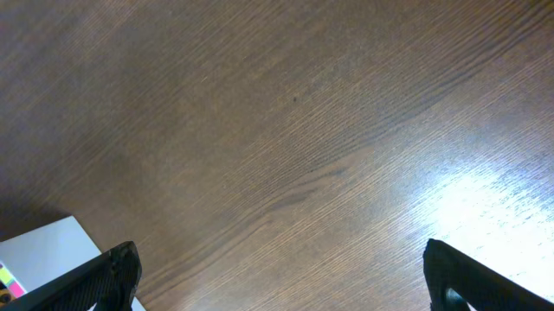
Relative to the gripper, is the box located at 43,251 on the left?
Yes.
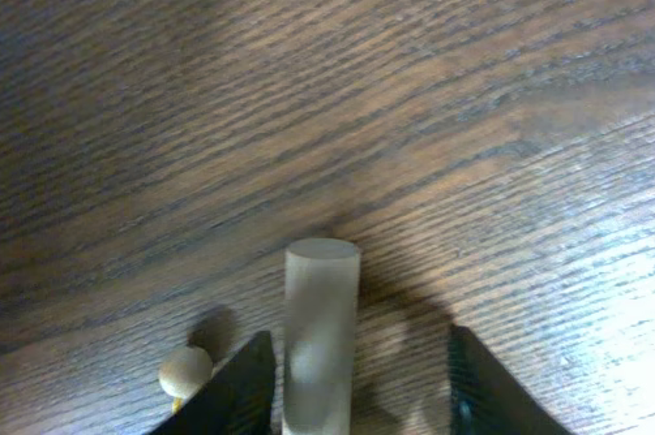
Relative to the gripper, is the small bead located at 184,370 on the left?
Yes.
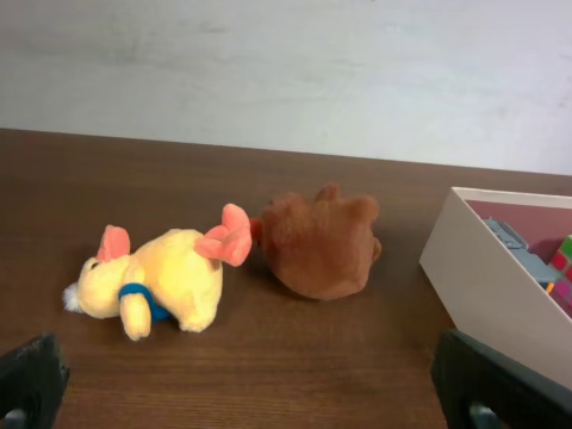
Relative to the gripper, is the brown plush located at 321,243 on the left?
No.
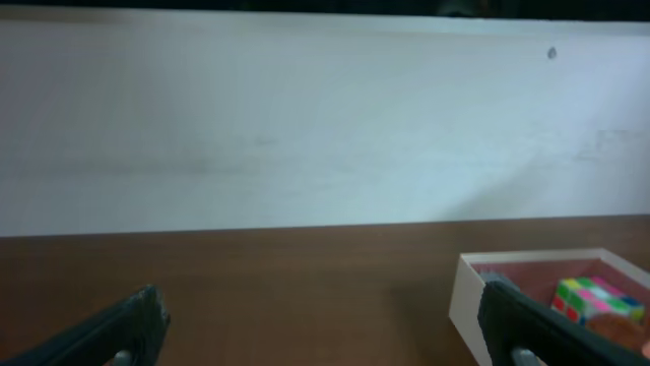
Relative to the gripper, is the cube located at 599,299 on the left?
No.
